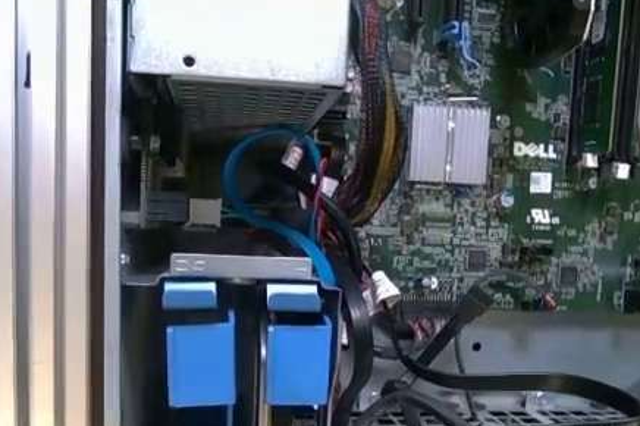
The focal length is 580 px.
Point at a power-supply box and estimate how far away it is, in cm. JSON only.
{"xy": [241, 6], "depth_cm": 16.2}
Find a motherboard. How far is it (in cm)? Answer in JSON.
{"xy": [524, 132], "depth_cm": 32.4}
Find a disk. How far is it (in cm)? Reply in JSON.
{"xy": [300, 350], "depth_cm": 18.4}
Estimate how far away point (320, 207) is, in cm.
23.5
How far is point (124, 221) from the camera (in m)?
0.177
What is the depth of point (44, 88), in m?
0.311
